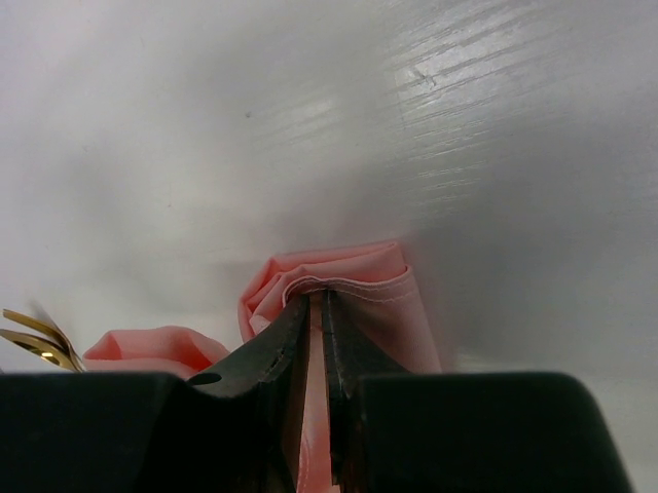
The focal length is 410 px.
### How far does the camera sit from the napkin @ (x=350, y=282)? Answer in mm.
Looks like 136 mm.

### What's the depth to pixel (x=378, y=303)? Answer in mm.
Estimated at 134 mm.

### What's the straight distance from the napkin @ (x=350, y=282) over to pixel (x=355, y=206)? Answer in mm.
Looks like 26 mm.

